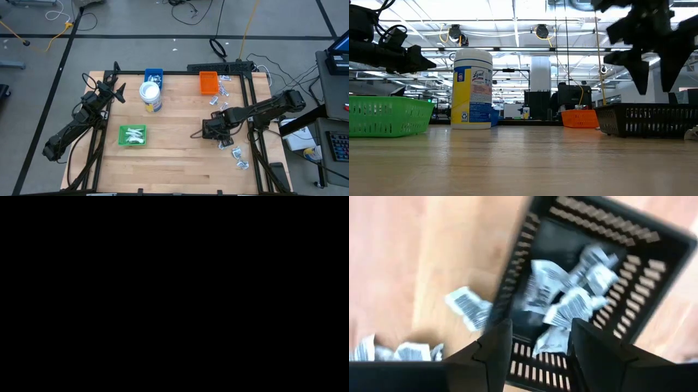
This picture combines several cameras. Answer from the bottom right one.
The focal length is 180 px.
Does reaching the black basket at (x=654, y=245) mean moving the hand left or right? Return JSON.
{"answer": "right"}
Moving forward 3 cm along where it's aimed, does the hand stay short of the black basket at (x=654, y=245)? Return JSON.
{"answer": true}
